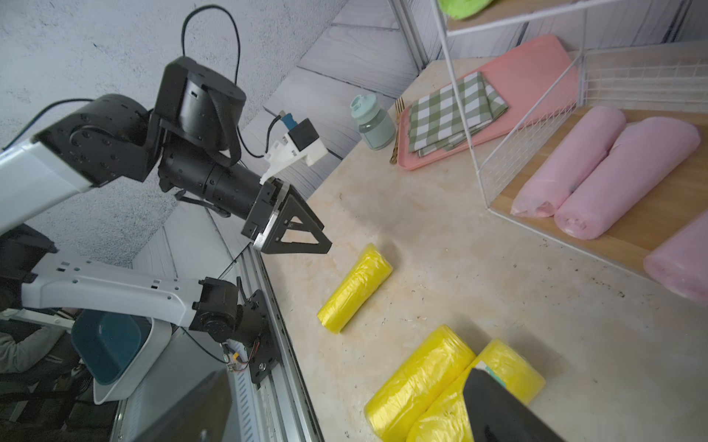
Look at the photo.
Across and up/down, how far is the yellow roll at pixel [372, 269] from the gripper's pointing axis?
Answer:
The alignment correction needed for the yellow roll at pixel [372, 269] in the end effector's frame is 3.3cm to the right and 12.9cm down.
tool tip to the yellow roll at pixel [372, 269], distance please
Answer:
Measured at the fingertips, my distance to the yellow roll at pixel [372, 269] is 29.2cm.
